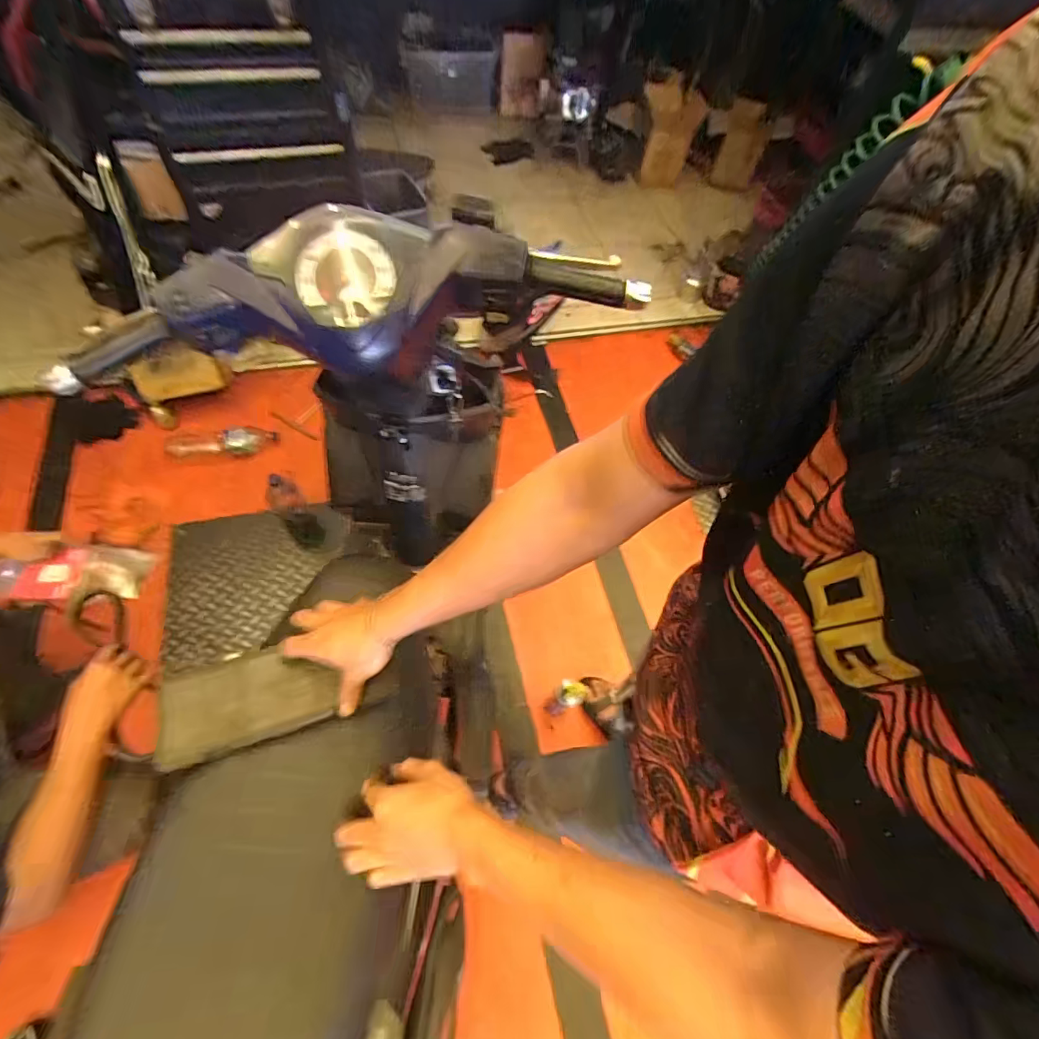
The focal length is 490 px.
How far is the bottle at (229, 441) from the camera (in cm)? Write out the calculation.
Edge pixels: (166, 442), (279, 441)
Physical span ~ 36.6 cm
Apparent span = sqrt((279 - 166)**2 + (442 - 441)**2) = 113 px
Depth = focal length * physical span / apparent span = 490 * 36.6 / 113 = 158.7 cm
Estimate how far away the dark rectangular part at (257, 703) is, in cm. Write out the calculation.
Edge pixels: (159, 730), (338, 675)
Physical span ~ 20.7 cm
Apparent span = sqrt((338 - 159)**2 + (730 - 675)**2) = 187 px
Depth = focal length * physical span / apparent span = 490 * 20.7 / 187 = 54.2 cm
